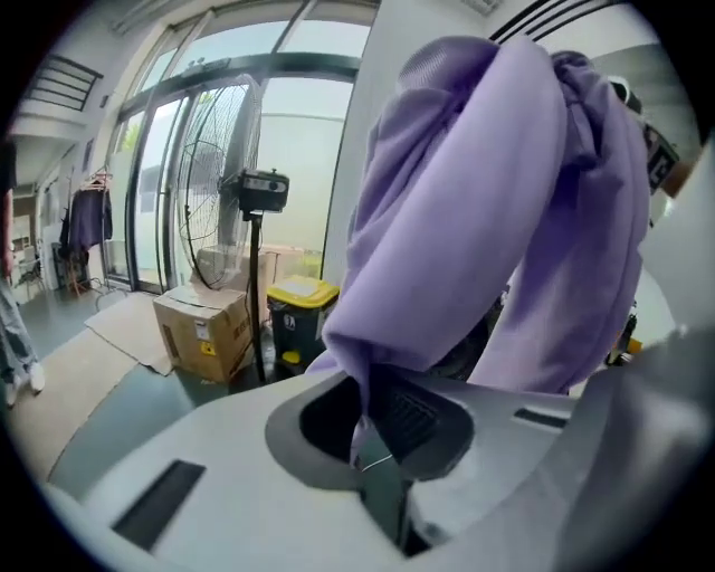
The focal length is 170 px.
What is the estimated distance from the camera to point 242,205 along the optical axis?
1.683 ft

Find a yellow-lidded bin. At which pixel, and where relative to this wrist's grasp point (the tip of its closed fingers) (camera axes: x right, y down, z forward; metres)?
(294,317), offset (-0.395, 0.156, 0.846)

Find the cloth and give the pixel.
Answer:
[492, 201]

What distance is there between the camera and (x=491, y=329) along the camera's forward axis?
27.53 inches

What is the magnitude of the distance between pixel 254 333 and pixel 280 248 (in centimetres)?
84.4

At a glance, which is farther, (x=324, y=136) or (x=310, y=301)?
(x=324, y=136)

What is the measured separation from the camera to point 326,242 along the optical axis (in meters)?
1.176

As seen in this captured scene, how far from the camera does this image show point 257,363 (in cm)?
77.6

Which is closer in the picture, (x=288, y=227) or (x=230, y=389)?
(x=230, y=389)

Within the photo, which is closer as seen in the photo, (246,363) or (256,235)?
(256,235)

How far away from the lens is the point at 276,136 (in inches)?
44.19

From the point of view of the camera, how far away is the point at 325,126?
1.160 m

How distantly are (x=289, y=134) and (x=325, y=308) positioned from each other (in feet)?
5.008

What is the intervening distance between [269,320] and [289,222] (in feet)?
2.854

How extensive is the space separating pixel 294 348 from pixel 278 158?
61.33 inches

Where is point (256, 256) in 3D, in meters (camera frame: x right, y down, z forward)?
(-0.429, -0.110, 0.635)

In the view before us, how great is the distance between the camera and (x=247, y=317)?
1006 mm

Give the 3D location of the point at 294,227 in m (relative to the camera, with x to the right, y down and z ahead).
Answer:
(-0.574, -0.489, 1.395)

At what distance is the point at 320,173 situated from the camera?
1281 millimetres
